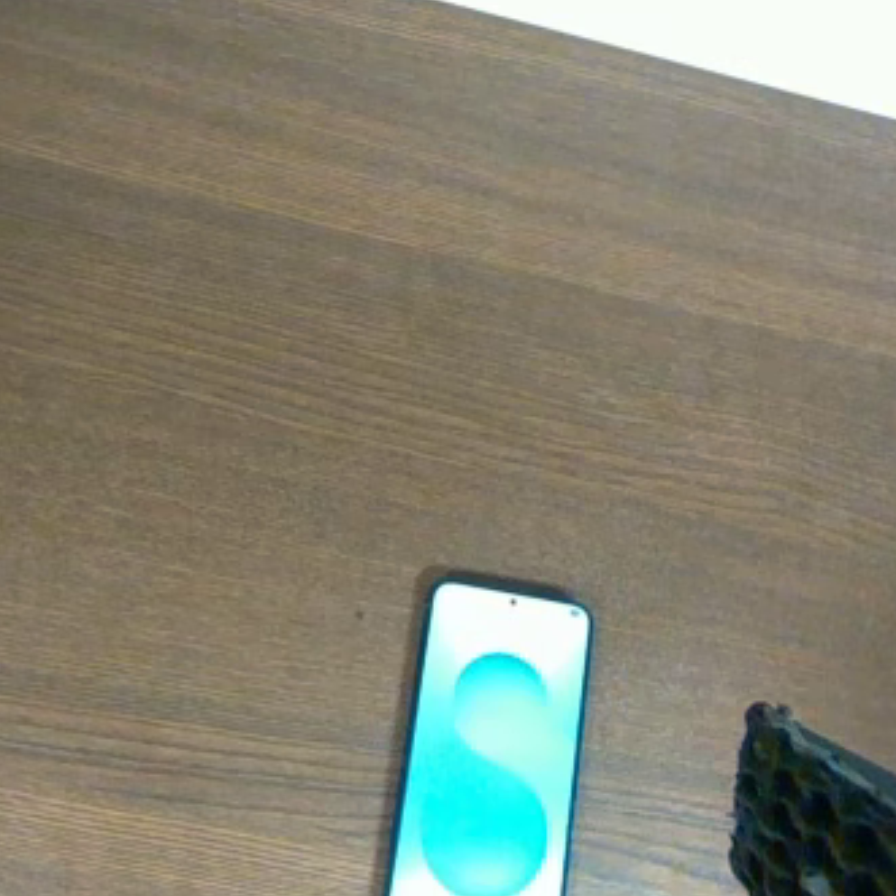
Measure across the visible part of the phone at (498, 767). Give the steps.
Actual span: about 7.4 cm
Edges: (408, 758), (575, 775)
Apparent span = sqrt((575 - 408)^2 + (775 - 758)^2) = 168 px
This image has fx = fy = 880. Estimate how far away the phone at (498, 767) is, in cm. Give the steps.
Distance = focal length * actual span / apparent span = 880 * 7.4 / 168 = 38.8 cm
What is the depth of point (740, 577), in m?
0.420
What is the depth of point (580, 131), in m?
0.466
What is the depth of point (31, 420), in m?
0.396
